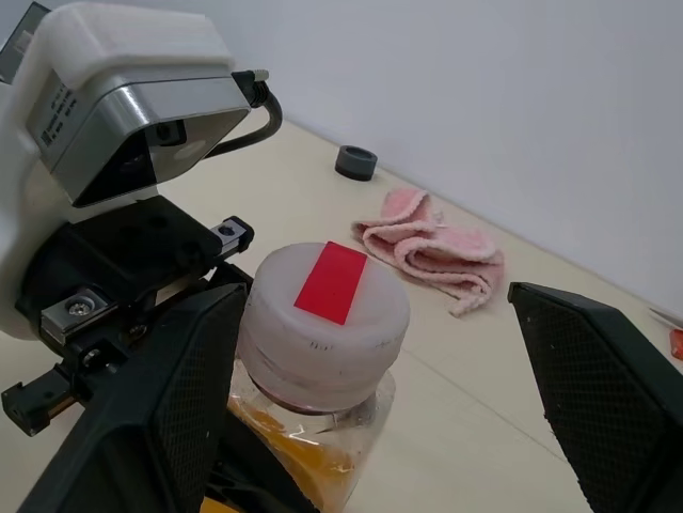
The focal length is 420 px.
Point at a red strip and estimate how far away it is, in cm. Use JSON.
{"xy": [327, 311], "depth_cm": 9.5}
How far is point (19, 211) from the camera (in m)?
0.10
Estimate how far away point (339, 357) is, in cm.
9.2
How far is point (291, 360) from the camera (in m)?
0.10
